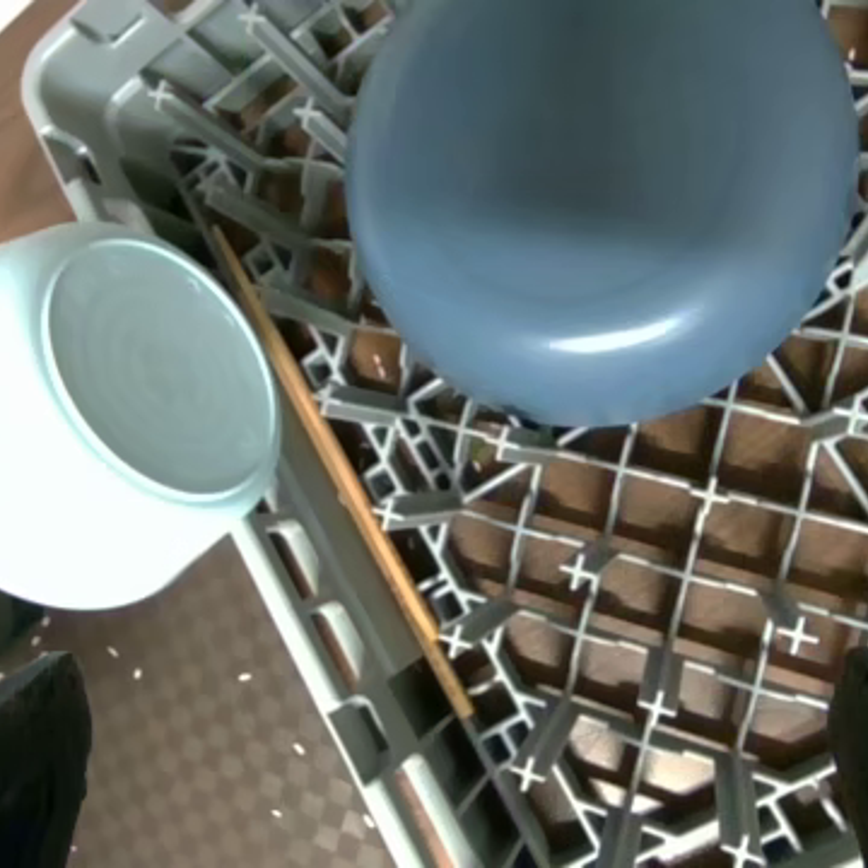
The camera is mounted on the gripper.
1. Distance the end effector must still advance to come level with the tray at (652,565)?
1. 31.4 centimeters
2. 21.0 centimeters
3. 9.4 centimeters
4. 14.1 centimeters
2.
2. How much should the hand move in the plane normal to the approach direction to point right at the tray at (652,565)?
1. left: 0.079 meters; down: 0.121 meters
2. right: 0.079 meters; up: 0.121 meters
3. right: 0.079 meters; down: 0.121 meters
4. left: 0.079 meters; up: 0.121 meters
3.
